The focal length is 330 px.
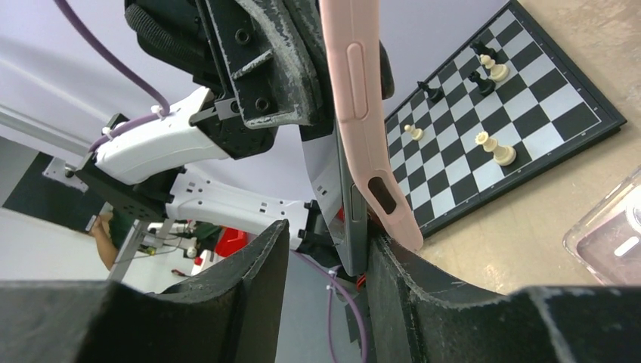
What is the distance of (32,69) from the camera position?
0.725 m

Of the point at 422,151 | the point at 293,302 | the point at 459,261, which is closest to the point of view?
the point at 459,261

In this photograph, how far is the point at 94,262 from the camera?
2544mm

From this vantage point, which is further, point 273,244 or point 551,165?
point 551,165

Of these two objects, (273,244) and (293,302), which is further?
(293,302)

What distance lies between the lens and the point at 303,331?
646 mm

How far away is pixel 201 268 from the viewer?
2.970 feet

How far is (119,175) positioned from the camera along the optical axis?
38.8 cm

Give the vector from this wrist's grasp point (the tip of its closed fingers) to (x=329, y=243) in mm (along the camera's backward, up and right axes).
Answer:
(-327, -57, 7)

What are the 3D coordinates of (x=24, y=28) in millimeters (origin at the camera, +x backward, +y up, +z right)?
(-664, 322, -617)

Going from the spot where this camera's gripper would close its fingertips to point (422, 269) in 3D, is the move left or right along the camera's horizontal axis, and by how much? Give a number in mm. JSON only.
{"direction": "right", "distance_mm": 28}

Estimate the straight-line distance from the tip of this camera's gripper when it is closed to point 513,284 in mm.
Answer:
300

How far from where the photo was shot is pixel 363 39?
2.63 inches

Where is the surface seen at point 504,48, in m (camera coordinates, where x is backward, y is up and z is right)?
(-0.482, 0.204, 0.264)

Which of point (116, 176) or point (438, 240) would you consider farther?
point (438, 240)

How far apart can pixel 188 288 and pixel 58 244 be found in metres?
3.171

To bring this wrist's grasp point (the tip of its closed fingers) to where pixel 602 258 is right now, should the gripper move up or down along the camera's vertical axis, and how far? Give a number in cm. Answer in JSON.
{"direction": "down", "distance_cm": 3.8}

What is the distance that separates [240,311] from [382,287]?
0.141 feet

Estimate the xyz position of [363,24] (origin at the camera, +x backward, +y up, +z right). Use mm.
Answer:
(-65, 32, 7)

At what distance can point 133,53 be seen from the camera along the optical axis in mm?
639

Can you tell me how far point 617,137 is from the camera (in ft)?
1.069

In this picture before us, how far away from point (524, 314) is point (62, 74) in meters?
0.961

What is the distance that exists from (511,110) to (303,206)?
31.3cm

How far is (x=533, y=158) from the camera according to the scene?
0.372m

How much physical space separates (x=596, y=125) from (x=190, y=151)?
413 mm

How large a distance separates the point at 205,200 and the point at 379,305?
1.309 feet

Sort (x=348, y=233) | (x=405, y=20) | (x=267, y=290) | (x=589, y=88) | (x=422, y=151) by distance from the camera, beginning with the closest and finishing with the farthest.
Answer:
(x=267, y=290)
(x=348, y=233)
(x=589, y=88)
(x=422, y=151)
(x=405, y=20)
